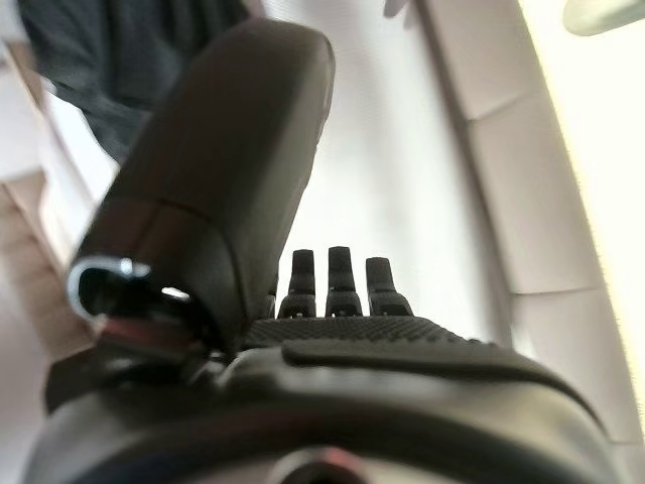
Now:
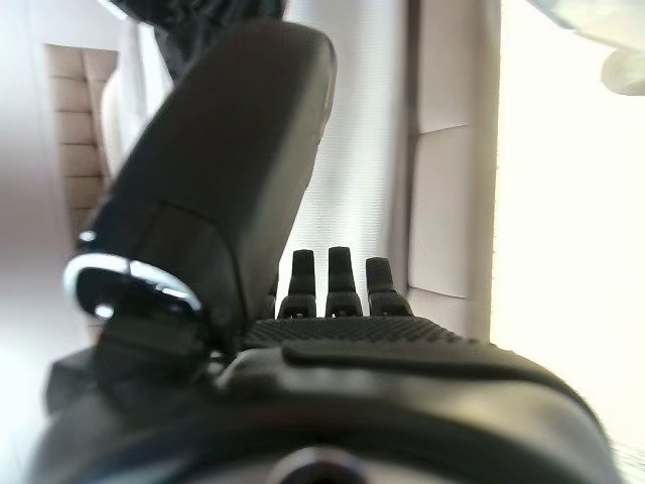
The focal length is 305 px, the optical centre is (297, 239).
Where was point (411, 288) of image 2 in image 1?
[512, 298]
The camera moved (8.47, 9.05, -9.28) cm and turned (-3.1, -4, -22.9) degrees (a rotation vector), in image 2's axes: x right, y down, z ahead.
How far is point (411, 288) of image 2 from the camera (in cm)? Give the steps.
In image 1: (512, 298)
Lens distortion: small
Without the rotation = (512, 298) rotated by (3.1, 4, 22.9) degrees = (502, 369)
Parallax in x = 502 - 411 = 91 px
Pixels from centre = 502 - 297 = 205 px
Depth = (focal length * move right - pixels from centre * move ahead) / parallax = (305 * 8.47 - 205 * (-9.28)) / 91 = (2583.35 - (-1902.4)) / 91 = 4485.75 / 91 = 49.3 cm
